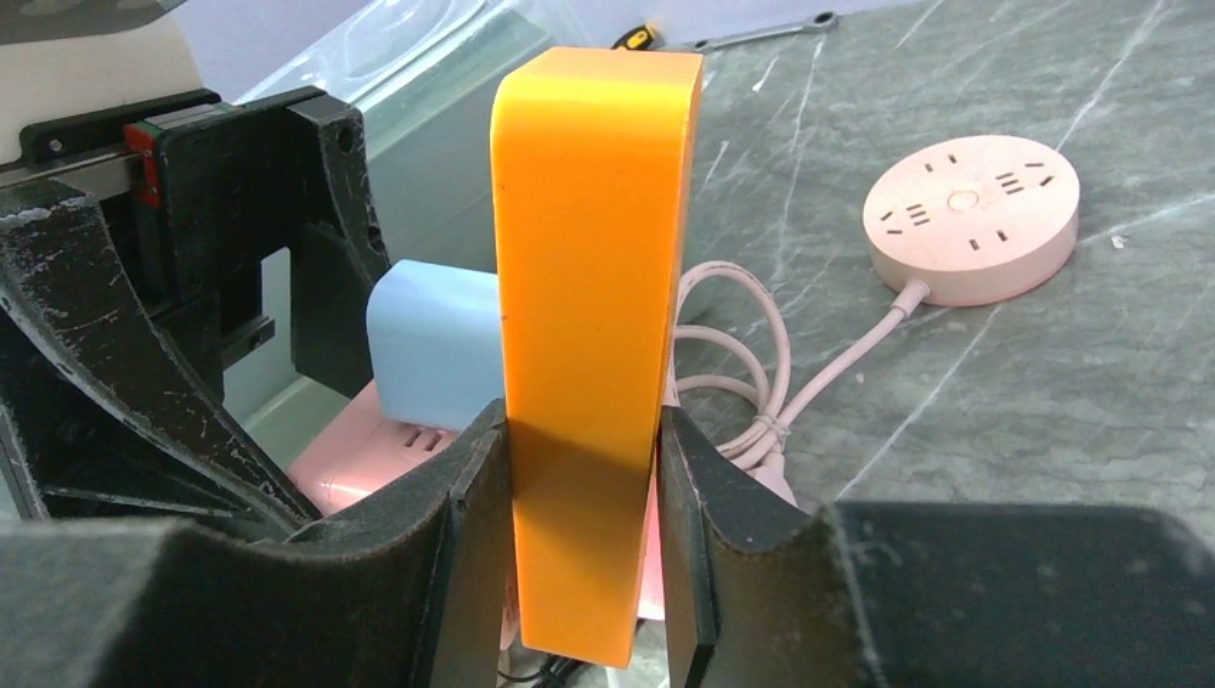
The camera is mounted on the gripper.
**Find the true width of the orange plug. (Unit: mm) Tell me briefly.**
31 mm, roughly.

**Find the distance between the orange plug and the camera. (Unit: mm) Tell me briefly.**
Its depth is about 111 mm.

